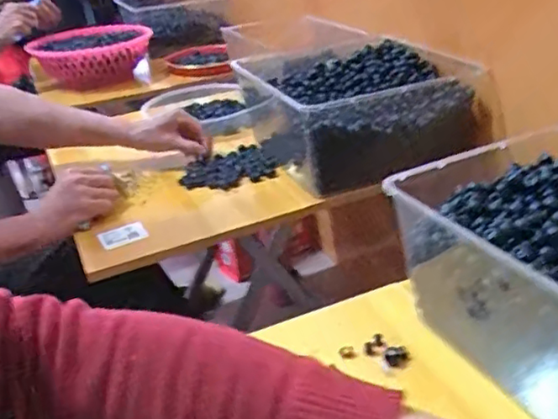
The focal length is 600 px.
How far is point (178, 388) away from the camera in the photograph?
27.3 cm

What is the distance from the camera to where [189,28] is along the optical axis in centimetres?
185.1

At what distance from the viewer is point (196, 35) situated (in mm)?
1871

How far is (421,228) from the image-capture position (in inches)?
21.25

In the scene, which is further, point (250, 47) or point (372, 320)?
point (250, 47)

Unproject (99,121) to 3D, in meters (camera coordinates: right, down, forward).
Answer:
(-0.296, -0.145, 1.005)

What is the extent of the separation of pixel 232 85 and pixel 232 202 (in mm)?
446

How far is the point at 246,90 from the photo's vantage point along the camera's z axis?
1.333 metres

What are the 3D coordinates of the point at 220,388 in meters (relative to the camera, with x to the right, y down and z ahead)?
(-0.026, 0.080, 0.272)

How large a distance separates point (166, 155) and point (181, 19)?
0.935 metres

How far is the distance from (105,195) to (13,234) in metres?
0.132

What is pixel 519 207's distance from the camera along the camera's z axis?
561mm

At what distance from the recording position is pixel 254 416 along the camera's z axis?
268mm

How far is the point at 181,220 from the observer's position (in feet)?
3.101

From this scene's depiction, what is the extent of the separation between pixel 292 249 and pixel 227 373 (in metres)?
1.442

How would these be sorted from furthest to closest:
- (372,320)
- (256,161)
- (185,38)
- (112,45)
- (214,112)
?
(185,38)
(112,45)
(214,112)
(256,161)
(372,320)

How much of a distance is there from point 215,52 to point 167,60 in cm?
14.0

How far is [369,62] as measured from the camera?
1047 mm

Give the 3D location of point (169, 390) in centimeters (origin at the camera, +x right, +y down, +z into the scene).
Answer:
(-5.0, 8.2, 27.4)

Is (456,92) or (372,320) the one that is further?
(456,92)

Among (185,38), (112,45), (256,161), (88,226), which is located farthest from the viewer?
(185,38)

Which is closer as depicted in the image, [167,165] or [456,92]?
[456,92]

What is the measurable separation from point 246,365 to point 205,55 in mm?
1496
